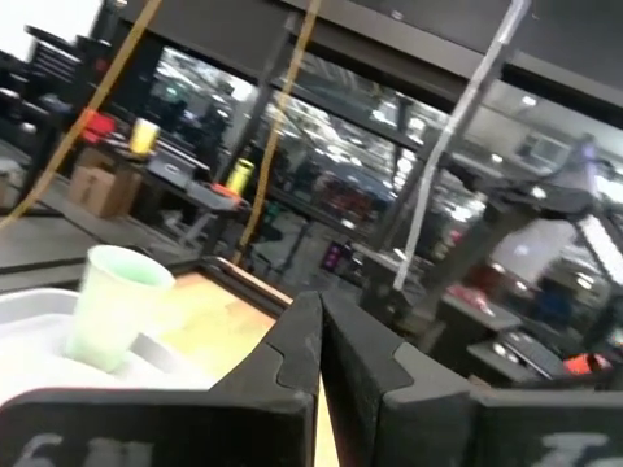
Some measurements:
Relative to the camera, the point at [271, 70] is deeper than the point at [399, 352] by 3.1 meters.
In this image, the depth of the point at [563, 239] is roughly 1.3 meters.
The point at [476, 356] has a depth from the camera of 1.1 meters.
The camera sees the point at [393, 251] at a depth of 1.4 meters.
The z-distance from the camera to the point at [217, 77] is 3.4 meters.
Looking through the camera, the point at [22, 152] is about 3.2 meters away.
